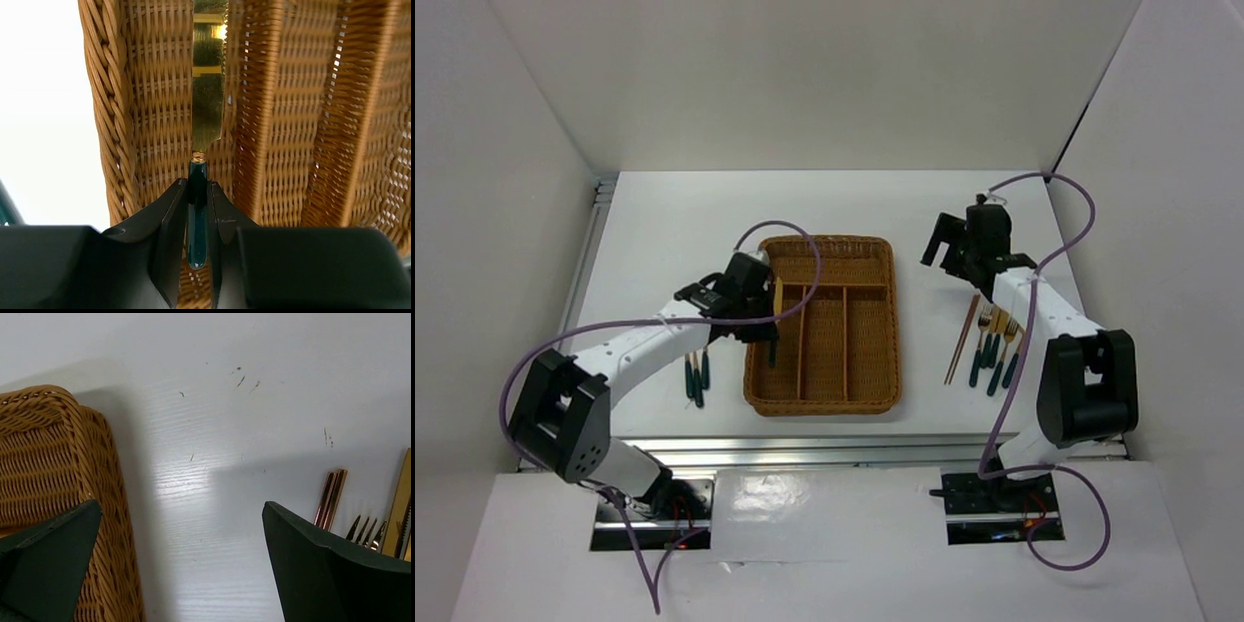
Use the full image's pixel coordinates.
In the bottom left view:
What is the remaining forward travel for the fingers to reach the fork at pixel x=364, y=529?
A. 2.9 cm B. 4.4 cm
A.
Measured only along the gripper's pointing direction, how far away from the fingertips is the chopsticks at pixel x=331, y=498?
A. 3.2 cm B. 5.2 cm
B.
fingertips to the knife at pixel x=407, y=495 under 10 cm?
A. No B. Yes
A.
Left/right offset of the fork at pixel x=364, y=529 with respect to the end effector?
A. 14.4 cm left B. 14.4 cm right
B.
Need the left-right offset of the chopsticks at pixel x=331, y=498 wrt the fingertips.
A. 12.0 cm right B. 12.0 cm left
A.
